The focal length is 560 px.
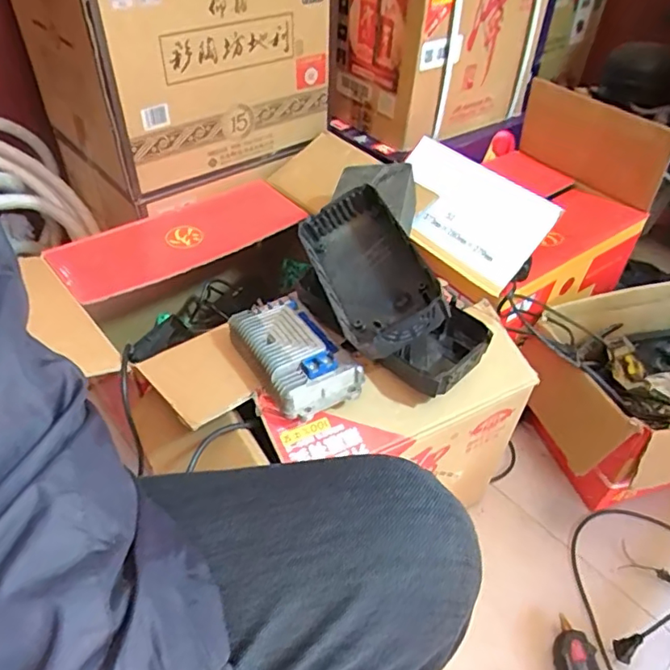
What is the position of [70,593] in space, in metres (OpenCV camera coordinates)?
(-0.102, 0.099, 0.215)

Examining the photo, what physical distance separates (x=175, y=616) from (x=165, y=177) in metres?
0.722

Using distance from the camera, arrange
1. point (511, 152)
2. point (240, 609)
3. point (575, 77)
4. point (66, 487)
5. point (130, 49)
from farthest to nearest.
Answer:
point (575, 77) > point (511, 152) > point (130, 49) > point (240, 609) > point (66, 487)

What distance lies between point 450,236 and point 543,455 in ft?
1.283

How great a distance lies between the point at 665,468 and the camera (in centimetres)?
74.2

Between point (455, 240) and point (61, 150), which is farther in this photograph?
point (61, 150)

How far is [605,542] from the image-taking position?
79.5 cm

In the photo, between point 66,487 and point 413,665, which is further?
point 413,665

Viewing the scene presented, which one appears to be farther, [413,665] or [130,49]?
[130,49]

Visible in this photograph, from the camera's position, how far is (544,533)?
2.694 feet

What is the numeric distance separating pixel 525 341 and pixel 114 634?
65.7cm

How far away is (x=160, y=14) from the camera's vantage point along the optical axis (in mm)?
694

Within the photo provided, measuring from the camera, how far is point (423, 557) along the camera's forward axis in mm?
277

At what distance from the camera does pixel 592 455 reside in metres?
0.753

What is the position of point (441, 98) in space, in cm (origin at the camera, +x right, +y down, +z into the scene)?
(16.4, -36.5, 86.5)

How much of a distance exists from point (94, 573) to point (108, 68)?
26.28 inches

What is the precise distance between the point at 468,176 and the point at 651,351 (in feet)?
1.632

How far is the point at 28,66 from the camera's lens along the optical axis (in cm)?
91.5

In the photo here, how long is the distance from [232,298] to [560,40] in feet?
3.247

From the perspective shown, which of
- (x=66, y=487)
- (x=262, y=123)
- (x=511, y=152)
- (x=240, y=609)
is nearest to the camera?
(x=66, y=487)

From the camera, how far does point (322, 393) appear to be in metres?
0.554

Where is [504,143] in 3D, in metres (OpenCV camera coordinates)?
(0.302, -0.341, 0.995)

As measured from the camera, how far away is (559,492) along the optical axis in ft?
2.820
